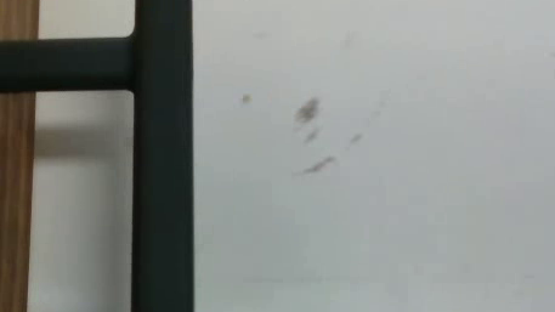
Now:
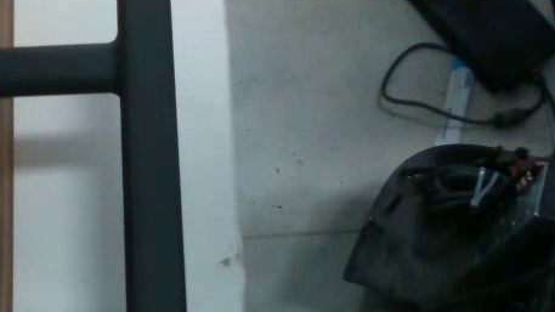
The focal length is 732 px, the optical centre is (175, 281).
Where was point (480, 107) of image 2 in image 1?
out of view
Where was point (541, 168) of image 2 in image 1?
out of view
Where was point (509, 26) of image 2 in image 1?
out of view
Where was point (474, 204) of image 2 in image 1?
out of view
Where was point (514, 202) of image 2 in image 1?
out of view
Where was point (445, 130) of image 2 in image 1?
out of view
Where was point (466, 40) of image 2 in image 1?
out of view
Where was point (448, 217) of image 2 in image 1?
out of view
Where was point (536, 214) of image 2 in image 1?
out of view
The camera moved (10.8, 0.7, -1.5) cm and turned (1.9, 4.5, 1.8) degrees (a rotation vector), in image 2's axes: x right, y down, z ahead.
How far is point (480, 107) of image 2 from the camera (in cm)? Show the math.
Same point in image 1: out of view, so can't triangulate
Depth by eye ~ 83.3 cm
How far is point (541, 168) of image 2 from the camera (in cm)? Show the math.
Same point in image 1: out of view, so can't triangulate
Depth by eye ~ 58.7 cm
